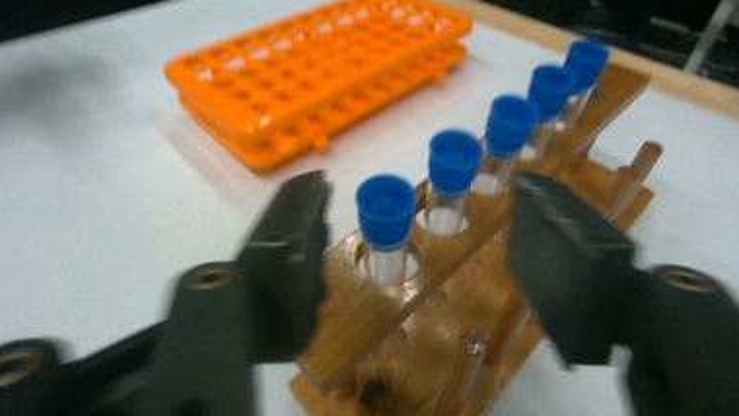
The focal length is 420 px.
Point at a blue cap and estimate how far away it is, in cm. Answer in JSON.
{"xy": [384, 197], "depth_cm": 10.9}
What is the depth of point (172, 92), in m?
0.386
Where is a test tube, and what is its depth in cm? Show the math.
Position in the image: (456, 150)
Opposite edges: (428, 180), (469, 184)
Span in pixels = sqrt((469 - 428)**2 + (184 - 180)**2) = 41 px
Physical span ~ 1.3 cm
Depth = focal length * physical span / span in pixels = 420 * 1.3 / 41 = 13.3 cm
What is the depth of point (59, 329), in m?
0.221
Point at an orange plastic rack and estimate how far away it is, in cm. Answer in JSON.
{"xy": [279, 86], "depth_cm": 30.1}
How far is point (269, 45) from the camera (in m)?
0.347
